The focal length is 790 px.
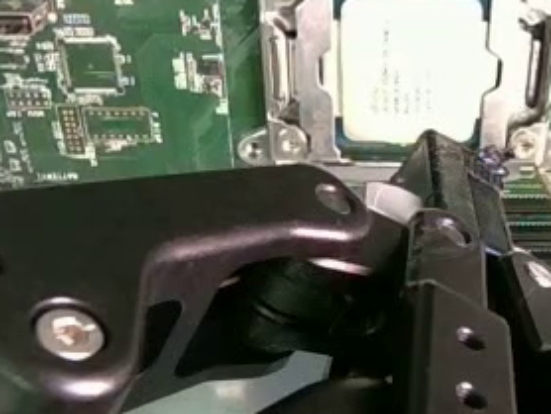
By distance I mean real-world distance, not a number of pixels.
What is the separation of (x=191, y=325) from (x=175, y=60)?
0.15m

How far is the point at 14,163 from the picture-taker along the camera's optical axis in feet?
0.85

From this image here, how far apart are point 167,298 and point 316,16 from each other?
0.459ft

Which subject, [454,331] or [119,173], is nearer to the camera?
[454,331]

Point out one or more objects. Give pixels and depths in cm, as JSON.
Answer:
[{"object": "cpu", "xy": [413, 74], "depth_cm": 21.8}]

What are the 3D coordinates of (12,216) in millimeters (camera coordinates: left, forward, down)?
(26, 82, 1)

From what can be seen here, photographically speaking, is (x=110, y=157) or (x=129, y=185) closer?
(x=129, y=185)

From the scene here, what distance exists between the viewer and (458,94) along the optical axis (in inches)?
8.64

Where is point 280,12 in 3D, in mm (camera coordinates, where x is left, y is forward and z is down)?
(-2, 219, -53)

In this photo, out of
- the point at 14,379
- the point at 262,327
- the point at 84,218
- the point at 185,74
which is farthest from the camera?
the point at 185,74

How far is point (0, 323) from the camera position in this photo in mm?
70

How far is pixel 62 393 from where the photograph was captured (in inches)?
2.64

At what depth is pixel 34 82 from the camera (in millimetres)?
244

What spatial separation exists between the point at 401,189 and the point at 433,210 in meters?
0.01

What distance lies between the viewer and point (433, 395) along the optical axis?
7.8cm

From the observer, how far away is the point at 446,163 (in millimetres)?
149

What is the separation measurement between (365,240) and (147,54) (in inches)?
5.47

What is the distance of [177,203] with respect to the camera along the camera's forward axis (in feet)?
0.32
